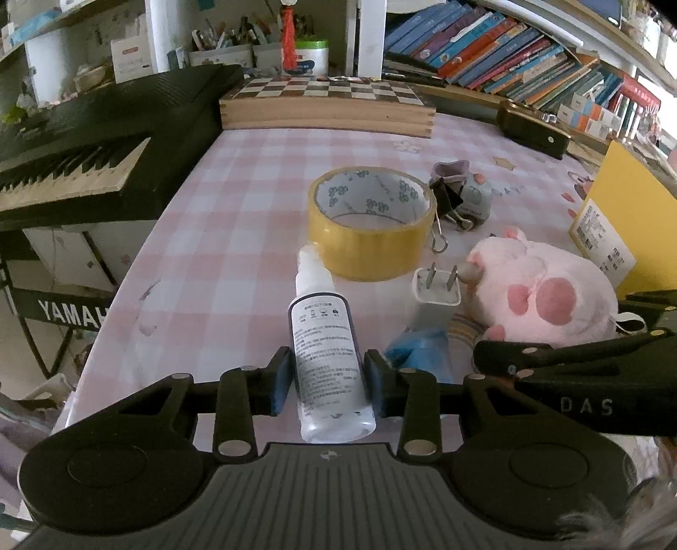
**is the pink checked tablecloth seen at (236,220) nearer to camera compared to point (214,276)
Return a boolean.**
False

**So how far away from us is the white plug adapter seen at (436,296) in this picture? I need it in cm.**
17.1 centimeters.

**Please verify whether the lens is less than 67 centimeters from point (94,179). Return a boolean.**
True

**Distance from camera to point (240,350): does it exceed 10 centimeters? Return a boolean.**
True

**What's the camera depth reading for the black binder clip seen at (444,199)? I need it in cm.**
22.5 centimeters.

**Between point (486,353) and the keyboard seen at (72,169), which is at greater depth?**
The keyboard seen at (72,169).

